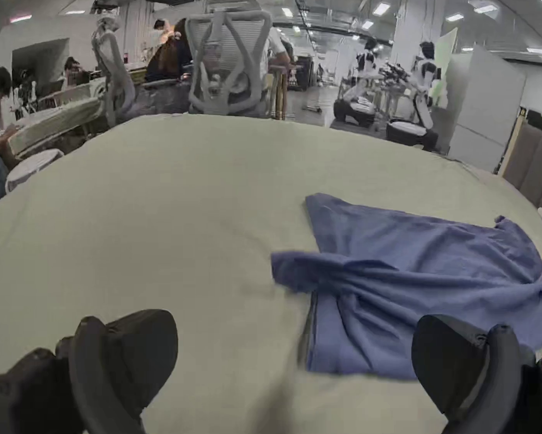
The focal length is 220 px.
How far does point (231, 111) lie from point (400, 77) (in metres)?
2.377

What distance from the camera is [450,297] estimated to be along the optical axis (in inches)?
7.71

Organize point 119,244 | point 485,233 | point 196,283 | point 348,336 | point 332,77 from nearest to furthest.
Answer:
point 348,336
point 196,283
point 119,244
point 485,233
point 332,77

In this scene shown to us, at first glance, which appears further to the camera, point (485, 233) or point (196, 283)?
point (485, 233)

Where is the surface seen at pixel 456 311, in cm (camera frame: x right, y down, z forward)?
(21.5, 11.5, 18.0)

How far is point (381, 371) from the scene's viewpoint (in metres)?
0.153

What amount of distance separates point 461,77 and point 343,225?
3.520m

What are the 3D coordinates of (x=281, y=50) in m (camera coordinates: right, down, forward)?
(0.044, -1.178, 1.263)

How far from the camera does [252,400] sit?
13.9cm

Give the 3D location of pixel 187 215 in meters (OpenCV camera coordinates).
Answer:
(-0.130, -0.002, 0.327)

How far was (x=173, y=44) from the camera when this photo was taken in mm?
1131

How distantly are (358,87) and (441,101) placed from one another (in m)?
1.356

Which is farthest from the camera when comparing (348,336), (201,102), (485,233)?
(201,102)

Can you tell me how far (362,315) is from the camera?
198 millimetres

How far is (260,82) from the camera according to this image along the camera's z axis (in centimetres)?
112.9

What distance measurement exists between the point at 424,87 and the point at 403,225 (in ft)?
9.149

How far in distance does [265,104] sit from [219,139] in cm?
82.2

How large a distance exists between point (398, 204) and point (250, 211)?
297mm

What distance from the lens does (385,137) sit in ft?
9.185

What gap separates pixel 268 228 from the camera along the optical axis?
314mm

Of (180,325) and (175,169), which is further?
(175,169)

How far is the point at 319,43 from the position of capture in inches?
212.22

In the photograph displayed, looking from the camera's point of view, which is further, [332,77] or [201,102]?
[332,77]
